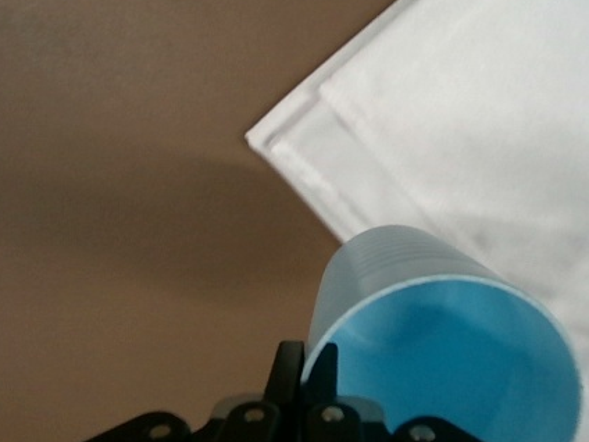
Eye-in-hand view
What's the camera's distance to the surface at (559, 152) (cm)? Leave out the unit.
27.5
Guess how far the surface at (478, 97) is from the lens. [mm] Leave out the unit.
274
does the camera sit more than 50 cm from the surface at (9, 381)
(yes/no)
No.
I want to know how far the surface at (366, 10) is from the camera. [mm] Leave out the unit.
269
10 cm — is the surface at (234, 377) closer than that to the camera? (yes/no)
No.
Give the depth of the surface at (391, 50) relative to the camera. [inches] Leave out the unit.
10.8
